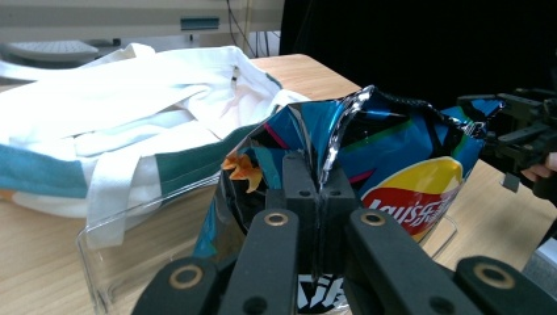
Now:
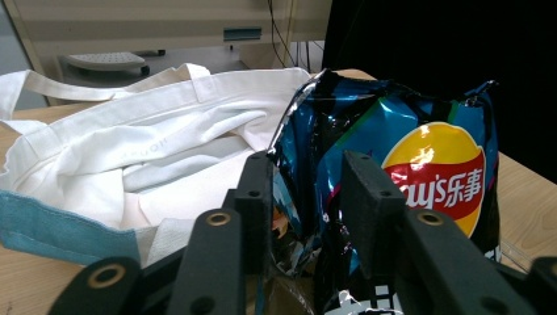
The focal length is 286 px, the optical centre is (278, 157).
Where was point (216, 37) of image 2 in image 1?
[172, 26]
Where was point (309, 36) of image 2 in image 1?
[267, 26]
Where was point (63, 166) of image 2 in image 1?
[14, 130]
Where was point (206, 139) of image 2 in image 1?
[154, 111]
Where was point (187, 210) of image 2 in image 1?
hidden
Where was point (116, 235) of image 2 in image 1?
[64, 165]
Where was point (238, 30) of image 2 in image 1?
[195, 20]
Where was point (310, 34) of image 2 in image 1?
[268, 24]
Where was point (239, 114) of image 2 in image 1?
[184, 89]
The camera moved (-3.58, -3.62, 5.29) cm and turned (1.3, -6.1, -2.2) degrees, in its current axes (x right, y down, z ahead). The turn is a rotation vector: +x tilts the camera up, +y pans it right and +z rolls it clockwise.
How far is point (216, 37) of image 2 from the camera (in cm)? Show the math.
Match in image 1: (172, 26)
Lens distortion: small
With the camera's turn undone = (172, 26) rotated by (-1.3, 6.1, 2.2) degrees = (211, 35)
Shift in x = 211 - 216 = -5 px, too small to triangulate
Estimated depth ≈ 137.6 cm
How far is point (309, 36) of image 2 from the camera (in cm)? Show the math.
Match in image 1: (267, 26)
Lens distortion: small
With the camera's turn undone = (267, 26) rotated by (-1.3, 6.1, 2.2) degrees = (302, 34)
Shift in x = 302 - 309 = -7 px, too small to triangulate
Estimated depth ≈ 160.9 cm
